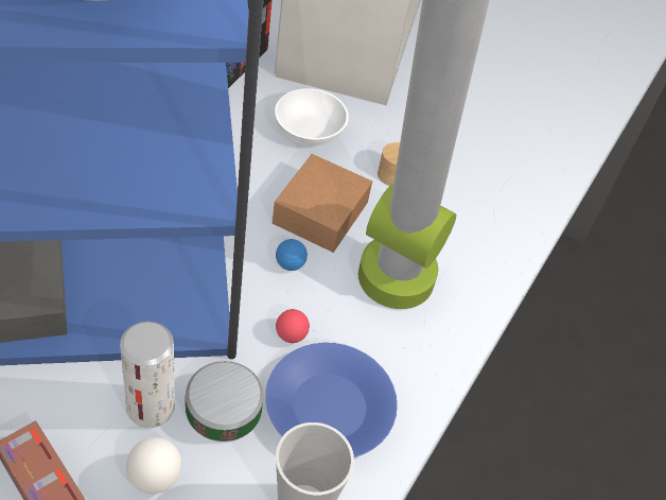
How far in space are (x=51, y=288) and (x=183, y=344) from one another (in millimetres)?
162

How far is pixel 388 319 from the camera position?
1148 millimetres

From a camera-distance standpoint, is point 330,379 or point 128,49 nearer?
point 128,49

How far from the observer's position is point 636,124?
2.08 metres

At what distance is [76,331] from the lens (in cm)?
106.5

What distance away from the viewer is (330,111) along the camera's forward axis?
134.8cm

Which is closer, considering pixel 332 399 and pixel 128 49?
pixel 128 49

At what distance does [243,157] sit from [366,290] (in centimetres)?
37.7

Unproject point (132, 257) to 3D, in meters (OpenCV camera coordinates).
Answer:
(-0.247, 0.009, 1.140)

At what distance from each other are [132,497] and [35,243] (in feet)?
1.04

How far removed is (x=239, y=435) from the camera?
1.01 m

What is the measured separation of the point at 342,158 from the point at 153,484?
21.89 inches

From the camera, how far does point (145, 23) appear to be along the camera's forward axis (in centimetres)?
74.1

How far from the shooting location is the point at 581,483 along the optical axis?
196.6cm

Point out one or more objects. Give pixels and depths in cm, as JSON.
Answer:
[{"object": "bowl", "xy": [311, 116], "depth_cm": 135.2}]

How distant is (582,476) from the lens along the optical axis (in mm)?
1977

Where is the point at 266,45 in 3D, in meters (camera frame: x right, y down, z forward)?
(-0.102, -0.314, 1.427)
